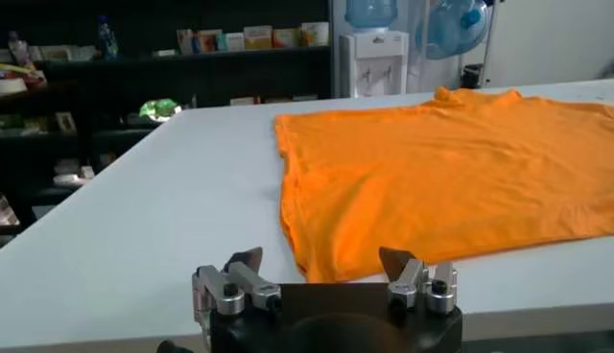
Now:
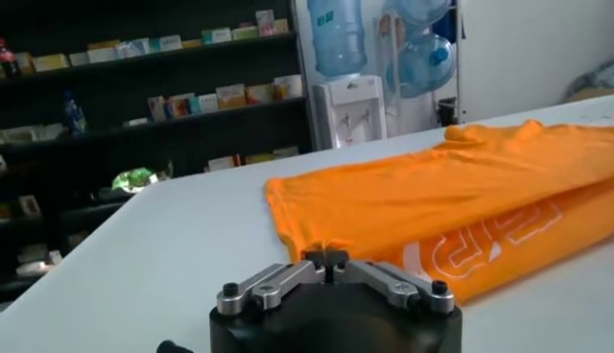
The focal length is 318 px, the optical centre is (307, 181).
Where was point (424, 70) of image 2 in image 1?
[454, 32]
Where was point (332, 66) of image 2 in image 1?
[361, 17]
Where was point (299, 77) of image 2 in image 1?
[327, 25]
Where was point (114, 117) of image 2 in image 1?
[144, 45]
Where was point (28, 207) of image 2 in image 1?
[63, 123]
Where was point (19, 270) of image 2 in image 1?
[56, 179]
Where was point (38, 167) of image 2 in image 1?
[75, 86]
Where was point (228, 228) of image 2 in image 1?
[245, 150]
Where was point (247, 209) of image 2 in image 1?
[261, 138]
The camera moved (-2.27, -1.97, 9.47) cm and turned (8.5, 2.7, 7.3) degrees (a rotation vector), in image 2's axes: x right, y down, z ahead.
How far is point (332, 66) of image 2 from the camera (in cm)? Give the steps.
Match in image 1: (361, 17)
Lens distortion: small
Corrected for the turn = (361, 17) rotated by (-8.5, -2.7, -7.3) degrees = (326, 69)
Parallax in x = 326 - 332 = -6 px, too small to triangulate
Estimated depth ≈ 156.7 cm
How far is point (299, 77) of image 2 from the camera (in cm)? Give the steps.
Match in image 1: (327, 25)
Lens distortion: small
Corrected for the turn = (327, 25) rotated by (-8.5, -2.7, -7.3) degrees = (295, 80)
Parallax in x = 295 - 299 = -4 px, too small to triangulate
Estimated depth ≈ 156.5 cm
